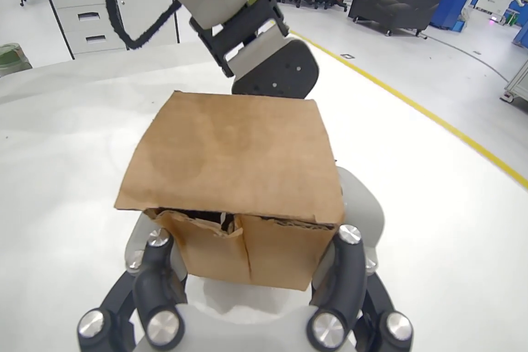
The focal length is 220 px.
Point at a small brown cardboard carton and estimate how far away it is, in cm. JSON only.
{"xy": [238, 177], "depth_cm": 8.2}
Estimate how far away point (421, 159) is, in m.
0.245
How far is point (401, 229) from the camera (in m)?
0.186
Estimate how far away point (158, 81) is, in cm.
33.5
